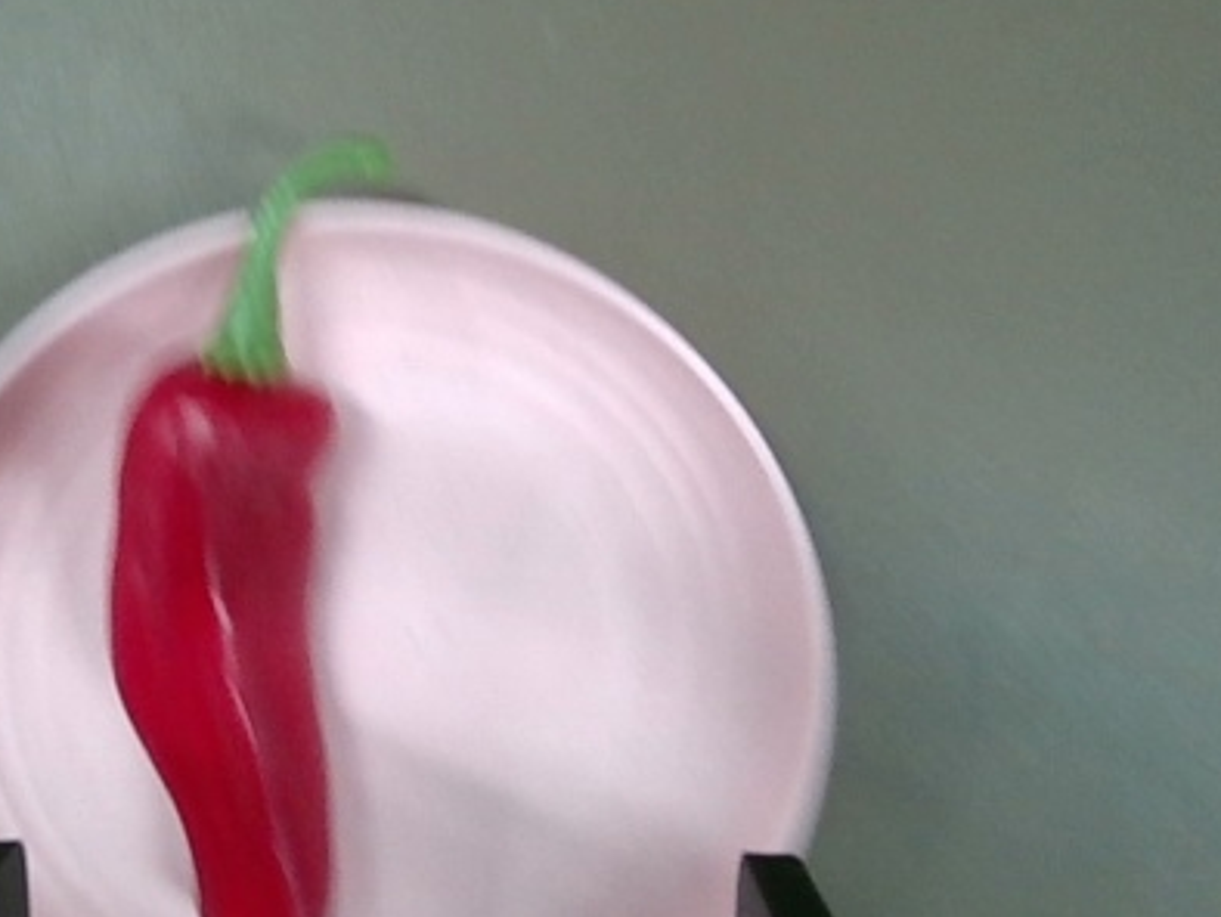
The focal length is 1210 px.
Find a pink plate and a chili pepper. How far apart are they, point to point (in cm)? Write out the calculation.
Pink plate: pixel (577, 655), depth ≈ 26.8 cm
Chili pepper: pixel (224, 438), depth ≈ 22.6 cm
Gap in the image plane ≈ 8.5 cm
Depth gap = 26.8 - 22.6 = 4.2 cm
Straight-line distance = √(gap in the image plane² + depth gap²) = √(8.5² + 4.2²) = 9.5 cm
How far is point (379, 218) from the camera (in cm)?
23.6
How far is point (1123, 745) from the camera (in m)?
0.283
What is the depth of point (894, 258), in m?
0.268
